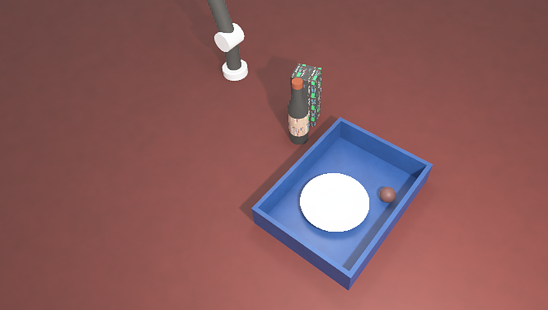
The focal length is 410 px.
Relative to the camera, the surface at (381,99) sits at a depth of 1.374 m.
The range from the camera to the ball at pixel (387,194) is 1.089 m.
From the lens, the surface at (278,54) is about 1.564 m away.
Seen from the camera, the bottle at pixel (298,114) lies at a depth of 1.170 m.
